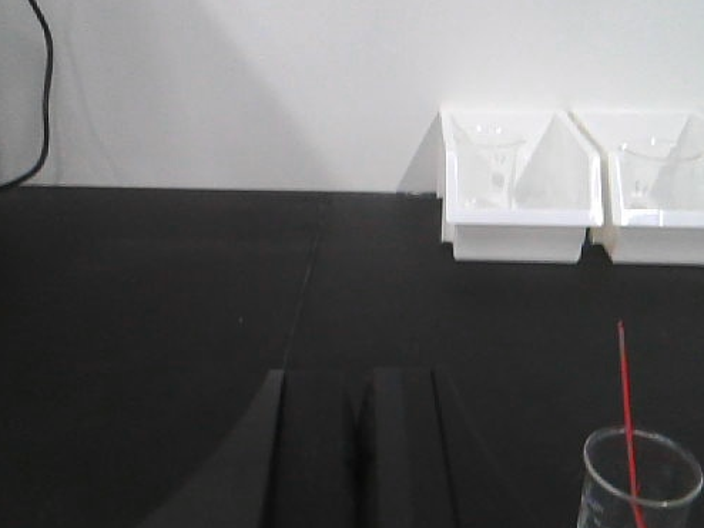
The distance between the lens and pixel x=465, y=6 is 81.7 cm.
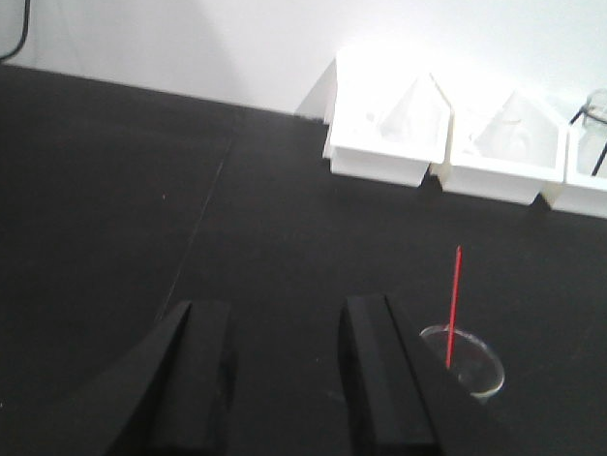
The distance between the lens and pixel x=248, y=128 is 74.4 cm.
